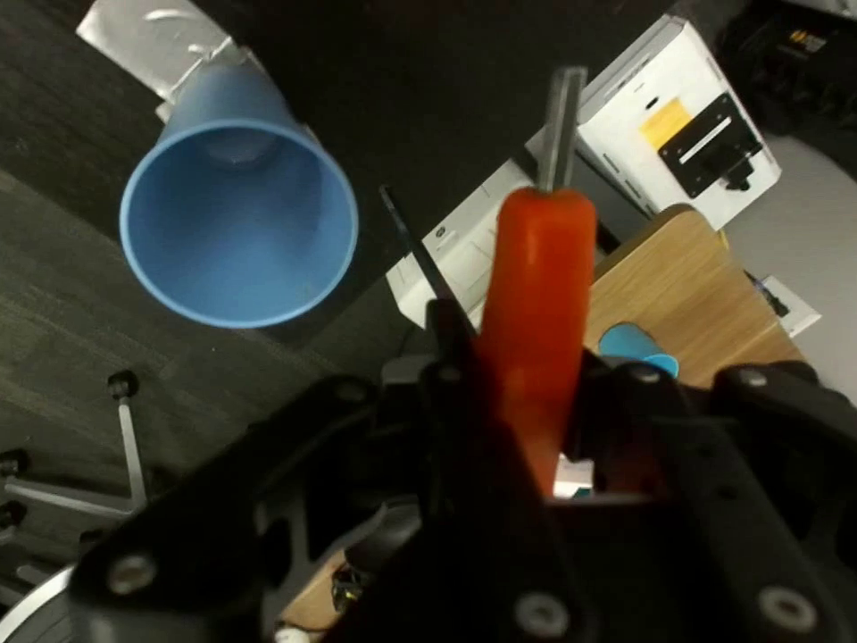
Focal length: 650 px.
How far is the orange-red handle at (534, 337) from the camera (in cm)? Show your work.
Physical size ≈ 2.2 cm
Endpoints: (482, 329), (582, 346)
Apparent size = √((582 - 482)² + (346 - 329)²) = 101 px
Distance from the camera = focal length × physical size / apparent size = 650 × 2.2 / 101 = 14.2 cm
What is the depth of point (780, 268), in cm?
129.1
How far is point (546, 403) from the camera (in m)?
0.141
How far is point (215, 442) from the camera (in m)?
1.821
